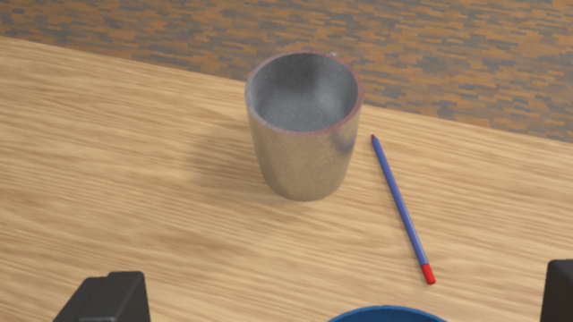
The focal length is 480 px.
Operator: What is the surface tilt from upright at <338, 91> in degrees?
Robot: About 2 degrees
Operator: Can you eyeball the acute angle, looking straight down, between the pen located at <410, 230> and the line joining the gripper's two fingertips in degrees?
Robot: About 79 degrees
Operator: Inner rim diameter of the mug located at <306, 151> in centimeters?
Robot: About 8 centimeters
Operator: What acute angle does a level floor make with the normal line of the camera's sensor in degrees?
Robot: About 54 degrees
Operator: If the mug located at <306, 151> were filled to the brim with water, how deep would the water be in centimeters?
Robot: About 9 centimeters
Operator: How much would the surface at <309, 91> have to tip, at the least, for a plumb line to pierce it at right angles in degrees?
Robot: About 87 degrees
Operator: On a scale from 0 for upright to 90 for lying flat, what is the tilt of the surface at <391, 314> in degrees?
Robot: About 14 degrees
